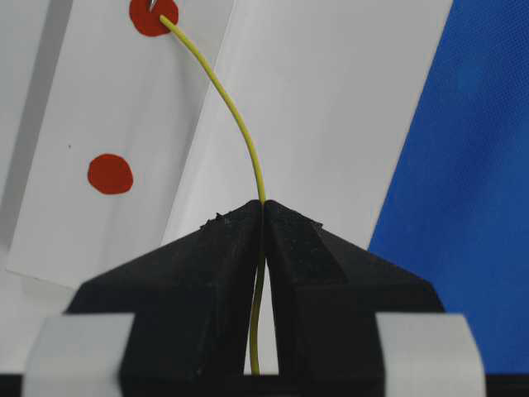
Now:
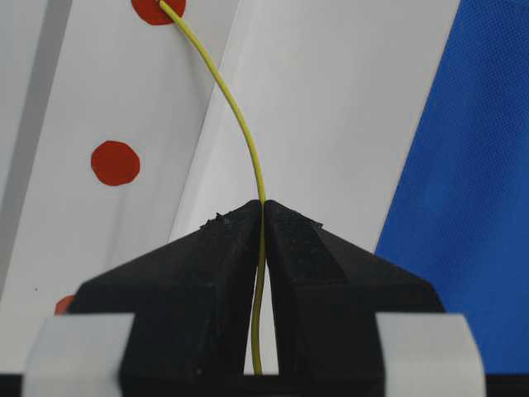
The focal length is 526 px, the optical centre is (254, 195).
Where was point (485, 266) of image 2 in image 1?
[513, 154]
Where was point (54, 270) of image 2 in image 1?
[88, 127]
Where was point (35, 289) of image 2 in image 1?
[69, 147]
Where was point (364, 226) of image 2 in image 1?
[394, 106]
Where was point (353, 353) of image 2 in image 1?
on the gripper
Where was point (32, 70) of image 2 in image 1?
out of view
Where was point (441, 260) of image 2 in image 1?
[469, 146]
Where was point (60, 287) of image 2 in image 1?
[94, 145]
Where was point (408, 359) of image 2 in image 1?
on the gripper
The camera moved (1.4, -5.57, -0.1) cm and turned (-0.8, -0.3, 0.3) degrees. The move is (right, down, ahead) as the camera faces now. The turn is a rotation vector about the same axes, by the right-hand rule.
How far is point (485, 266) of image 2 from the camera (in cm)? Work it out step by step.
In image 1: (513, 154)
Lens distortion: small
Without the rotation = (513, 154) rotated by (0.8, 0.3, -0.3) degrees = (517, 145)
Shift in y = 145 - 266 = -121 px
Pixels from centre = 145 - 195 = -50 px
Depth = (focal length * move down - pixels from centre * move ahead) / shift = (526 * (-5.57) - (-50) * (-0.1)) / (-121) = (-2929.82 - 5) / (-121) = -2934.82 / (-121) = 24.3 cm
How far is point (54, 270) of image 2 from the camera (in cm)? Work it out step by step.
In image 1: (88, 127)
Lens distortion: small
Without the rotation = (88, 127) rotated by (0.8, 0.3, -0.3) degrees = (90, 121)
Shift in y = 121 - 270 = -149 px
Pixels from centre = 121 - 195 = -74 px
Depth = (focal length * move down - pixels from centre * move ahead) / shift = (526 * (-5.57) - (-74) * (-0.1)) / (-149) = (-2929.82 - 7.4) / (-149) = -2937.22 / (-149) = 19.7 cm
